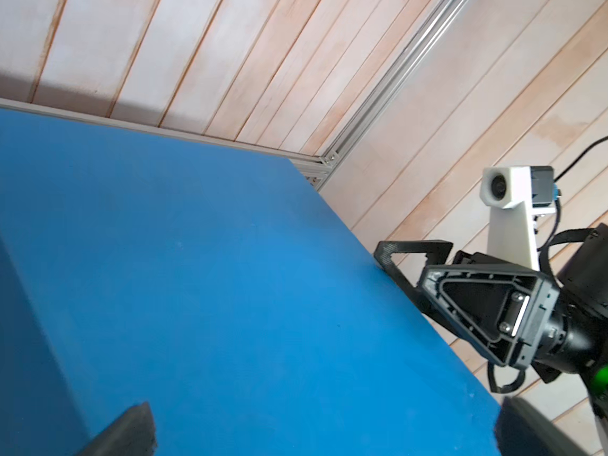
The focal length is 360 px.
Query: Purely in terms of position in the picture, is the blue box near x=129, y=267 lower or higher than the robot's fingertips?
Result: Higher.
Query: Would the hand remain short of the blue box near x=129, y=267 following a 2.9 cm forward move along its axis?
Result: Yes.
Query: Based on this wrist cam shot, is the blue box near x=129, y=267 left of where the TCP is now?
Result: Yes.
